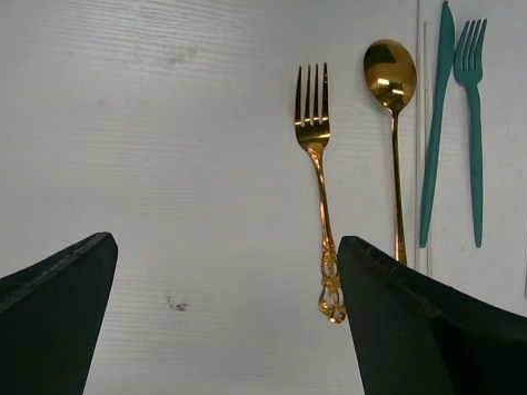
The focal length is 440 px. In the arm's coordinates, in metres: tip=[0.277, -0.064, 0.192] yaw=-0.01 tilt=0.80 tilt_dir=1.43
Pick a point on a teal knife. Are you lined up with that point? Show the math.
Teal knife: at (445, 48)
Spot straight below the gripper: (204, 195)
Offset right in the picture ≈ 0.184 m
Offset up in the picture ≈ 0.112 m
Picture right, in the arm's axes = (cos(yaw), sin(yaw)) = (cos(-0.01), sin(-0.01)) = (1.000, -0.010)
Picture up, in the arm's axes = (-sin(yaw), cos(yaw)) = (0.010, 1.000)
Move = offset right × picture right + offset up × picture up = 0.184 × (1.000, -0.010) + 0.112 × (0.010, 1.000) = (0.185, 0.110) m
Target = tip + move = (0.277, -0.064) + (0.185, 0.110) = (0.462, 0.046) m
Length of the move = √(0.185² + 0.110²) = 0.215 m
Lined up (within 0.02 m)? 0.215 ≥ 0.02, so no
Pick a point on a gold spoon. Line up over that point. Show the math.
Gold spoon: at (391, 75)
Spot straight below the gripper: (204, 195)
Offset right in the picture ≈ 0.139 m
Offset up in the picture ≈ 0.089 m
Picture right, in the arm's axes = (cos(yaw), sin(yaw)) = (cos(-0.01), sin(-0.01)) = (1.000, -0.010)
Picture up, in the arm's axes = (-sin(yaw), cos(yaw)) = (0.010, 1.000)
Move = offset right × picture right + offset up × picture up = 0.139 × (1.000, -0.010) + 0.089 × (0.010, 1.000) = (0.140, 0.088) m
Target = tip + move = (0.277, -0.064) + (0.140, 0.088) = (0.417, 0.024) m
Length of the move = √(0.140² + 0.088²) = 0.165 m
Already lined up (within 0.02 m)? 0.165 ≥ 0.02, so no
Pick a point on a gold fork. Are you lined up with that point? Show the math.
Gold fork: at (311, 126)
Spot straight below the gripper: (204, 195)
Offset right in the picture ≈ 0.080 m
Offset up in the picture ≈ 0.052 m
Picture right, in the arm's axes = (cos(yaw), sin(yaw)) = (cos(-0.01), sin(-0.01)) = (1.000, -0.010)
Picture up, in the arm's axes = (-sin(yaw), cos(yaw)) = (0.010, 1.000)
Move = offset right × picture right + offset up × picture up = 0.080 × (1.000, -0.010) + 0.052 × (0.010, 1.000) = (0.081, 0.051) m
Target = tip + move = (0.277, -0.064) + (0.081, 0.051) = (0.358, -0.013) m
Length of the move = √(0.081² + 0.051²) = 0.096 m
Lined up (within 0.02 m)? 0.096 ≥ 0.02, so no
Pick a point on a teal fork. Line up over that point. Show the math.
Teal fork: at (467, 53)
Spot straight below the gripper: (204, 195)
Offset right in the picture ≈ 0.203 m
Offset up in the picture ≈ 0.108 m
Picture right, in the arm's axes = (cos(yaw), sin(yaw)) = (cos(-0.01), sin(-0.01)) = (1.000, -0.010)
Picture up, in the arm's axes = (-sin(yaw), cos(yaw)) = (0.010, 1.000)
Move = offset right × picture right + offset up × picture up = 0.203 × (1.000, -0.010) + 0.108 × (0.010, 1.000) = (0.204, 0.106) m
Target = tip + move = (0.277, -0.064) + (0.204, 0.106) = (0.481, 0.042) m
Length of the move = √(0.204² + 0.106²) = 0.230 m
Already lined up (within 0.02 m)? 0.230 ≥ 0.02, so no
